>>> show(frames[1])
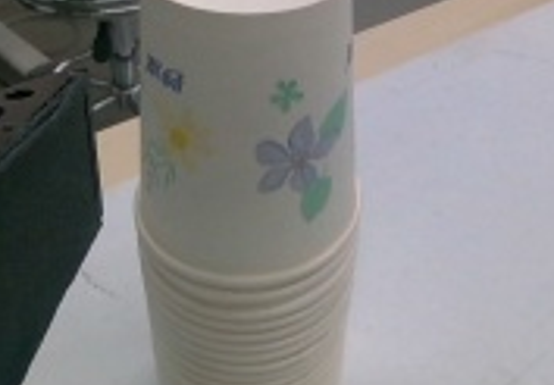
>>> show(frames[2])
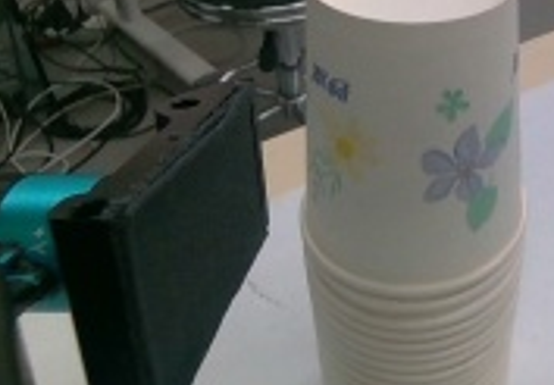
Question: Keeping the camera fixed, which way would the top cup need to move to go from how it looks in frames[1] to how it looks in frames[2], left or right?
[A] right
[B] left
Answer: [A]

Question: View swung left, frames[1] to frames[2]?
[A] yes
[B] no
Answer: [A]

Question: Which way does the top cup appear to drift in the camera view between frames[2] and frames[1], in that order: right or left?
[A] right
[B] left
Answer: [B]

